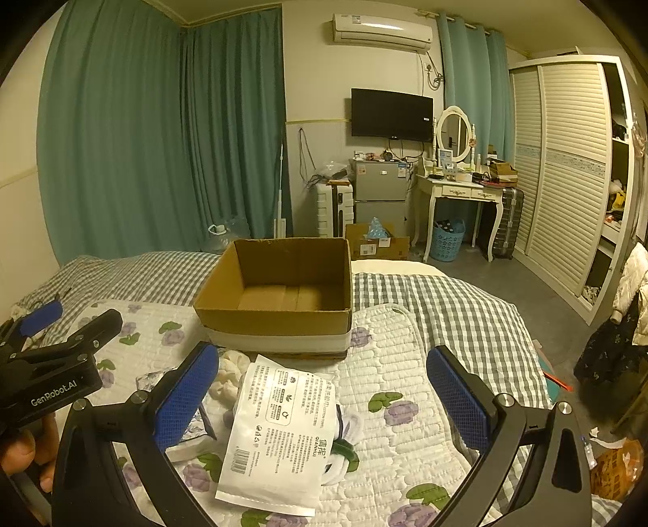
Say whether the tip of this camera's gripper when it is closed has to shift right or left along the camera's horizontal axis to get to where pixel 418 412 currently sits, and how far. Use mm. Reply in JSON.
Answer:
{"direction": "right", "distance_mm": 124}

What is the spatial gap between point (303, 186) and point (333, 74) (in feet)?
3.50

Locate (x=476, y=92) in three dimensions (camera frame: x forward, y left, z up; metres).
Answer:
(1.561, -1.436, 1.695)

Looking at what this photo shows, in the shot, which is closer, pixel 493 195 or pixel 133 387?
pixel 133 387

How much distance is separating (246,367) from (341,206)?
1625 millimetres

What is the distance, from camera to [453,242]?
190.1cm

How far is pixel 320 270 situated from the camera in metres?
0.48

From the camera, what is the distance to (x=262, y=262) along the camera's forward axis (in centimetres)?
47.6

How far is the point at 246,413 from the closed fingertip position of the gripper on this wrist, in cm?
12.8

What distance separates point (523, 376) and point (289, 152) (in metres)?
2.17

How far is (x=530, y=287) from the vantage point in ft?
5.17

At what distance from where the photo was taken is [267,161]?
6.686 feet

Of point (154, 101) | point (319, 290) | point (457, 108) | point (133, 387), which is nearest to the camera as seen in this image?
point (133, 387)

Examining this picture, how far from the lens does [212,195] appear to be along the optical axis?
6.882 feet

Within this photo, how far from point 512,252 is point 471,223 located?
52.3cm

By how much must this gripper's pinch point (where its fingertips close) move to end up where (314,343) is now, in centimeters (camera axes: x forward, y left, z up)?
(21.4, 1.6, -6.5)

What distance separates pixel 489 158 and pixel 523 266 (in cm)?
109.5

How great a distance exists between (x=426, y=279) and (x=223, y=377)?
43.3 centimetres

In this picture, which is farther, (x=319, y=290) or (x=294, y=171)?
(x=294, y=171)

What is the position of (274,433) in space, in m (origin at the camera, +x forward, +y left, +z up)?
(0.183, 0.044, -0.143)

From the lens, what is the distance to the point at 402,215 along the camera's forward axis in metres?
1.89

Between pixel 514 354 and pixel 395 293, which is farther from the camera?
pixel 395 293

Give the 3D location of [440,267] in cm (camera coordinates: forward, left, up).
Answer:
(192.6, -96.6, 3.7)

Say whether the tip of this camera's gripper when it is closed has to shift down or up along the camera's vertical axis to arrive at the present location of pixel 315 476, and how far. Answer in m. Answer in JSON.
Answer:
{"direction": "down", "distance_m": 0.150}

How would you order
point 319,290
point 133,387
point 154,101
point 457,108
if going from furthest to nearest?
1. point 457,108
2. point 154,101
3. point 319,290
4. point 133,387

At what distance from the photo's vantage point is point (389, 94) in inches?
65.19

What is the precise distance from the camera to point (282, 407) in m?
0.20
